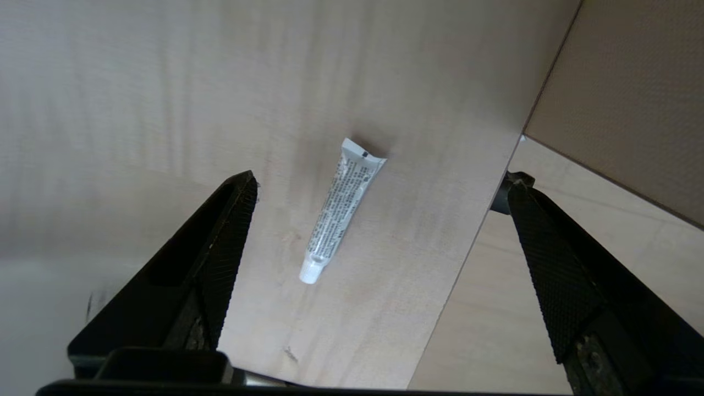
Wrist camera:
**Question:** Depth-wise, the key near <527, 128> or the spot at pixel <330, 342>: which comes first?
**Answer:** I don't see any key in this image.

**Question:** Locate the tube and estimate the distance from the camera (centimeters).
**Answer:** <341, 205>, 15 cm

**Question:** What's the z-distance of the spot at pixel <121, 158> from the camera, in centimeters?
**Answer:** Approximately 16 cm.

